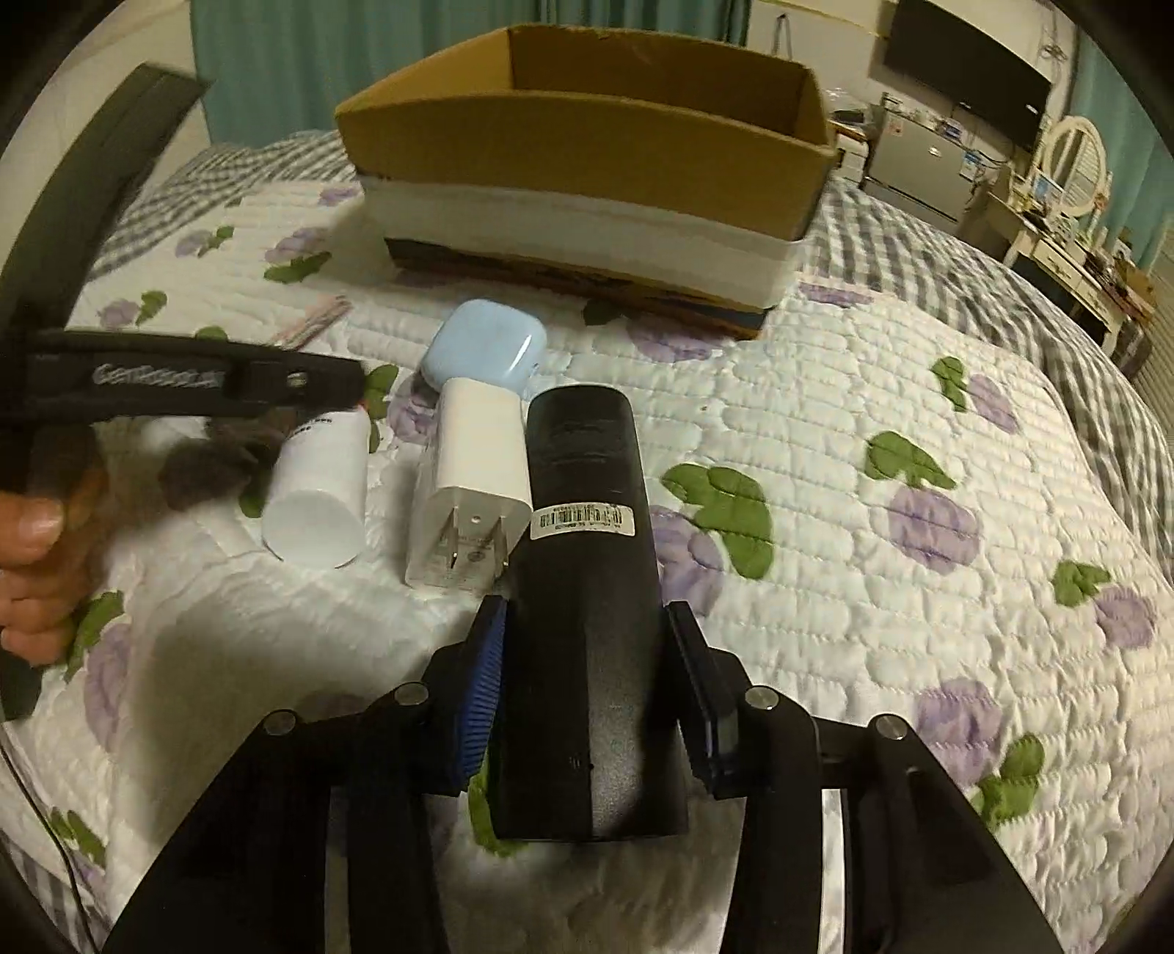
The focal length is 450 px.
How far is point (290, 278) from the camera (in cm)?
21.1
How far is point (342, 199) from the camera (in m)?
0.25
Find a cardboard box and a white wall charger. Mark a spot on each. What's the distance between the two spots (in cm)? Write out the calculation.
Cardboard box: pixel (642, 170), depth ≈ 13.1 cm
White wall charger: pixel (470, 505), depth ≈ 10.4 cm
Gap across the image ≈ 12.7 cm
Depth gap = 13.1 - 10.4 = 2.7 cm
Total distance = sqrt(gap across the image^2 + depth gap^2) = sqrt(12.7^2 + 2.7^2) = 13.0 cm
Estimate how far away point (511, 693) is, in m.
0.09
